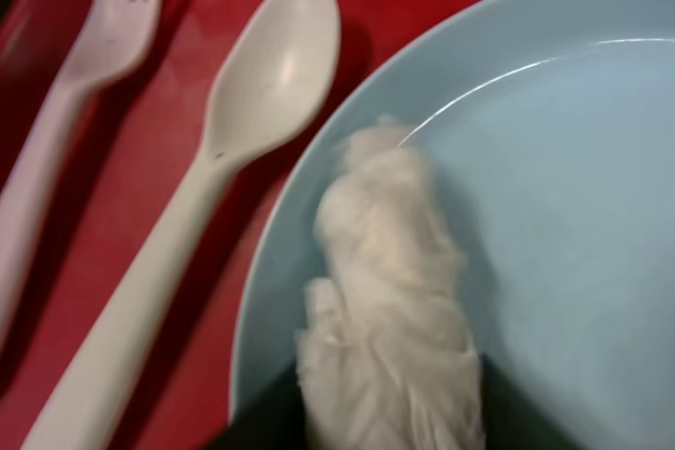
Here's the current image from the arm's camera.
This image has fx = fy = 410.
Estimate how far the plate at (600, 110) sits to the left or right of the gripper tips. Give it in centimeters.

right 5.4 cm

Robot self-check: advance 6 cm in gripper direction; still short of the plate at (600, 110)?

no

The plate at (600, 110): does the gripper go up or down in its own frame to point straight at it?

up

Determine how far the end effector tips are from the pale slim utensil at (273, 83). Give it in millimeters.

approximately 85 mm

